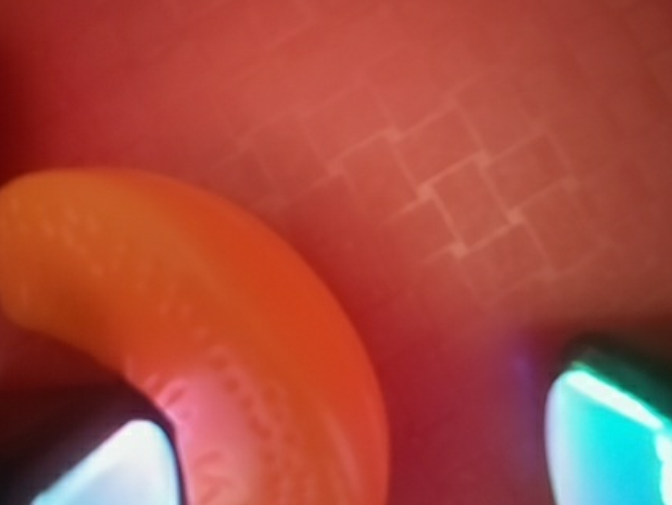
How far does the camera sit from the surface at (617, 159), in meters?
0.082 meters
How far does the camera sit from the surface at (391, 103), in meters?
0.085 meters
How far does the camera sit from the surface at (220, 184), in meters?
0.087 meters
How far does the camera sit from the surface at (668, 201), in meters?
0.082 meters
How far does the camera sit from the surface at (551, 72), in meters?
0.082 meters
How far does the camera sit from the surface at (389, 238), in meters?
0.086 meters
